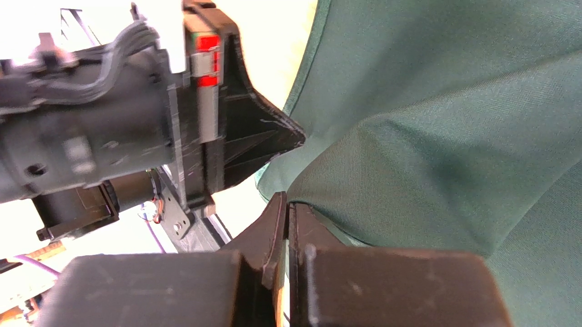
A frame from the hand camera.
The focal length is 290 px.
[INFO] point [154, 148] observed depth (inches): 5.2
[INFO] farther-by point [352, 65] vs point [464, 145] (inches): 1.3
[INFO] depth of point [348, 91] (inches): 7.9
[INFO] deeper of point [89, 110] and point [514, 240]: point [514, 240]
[INFO] distance from camera to point [411, 198] (inches): 6.7
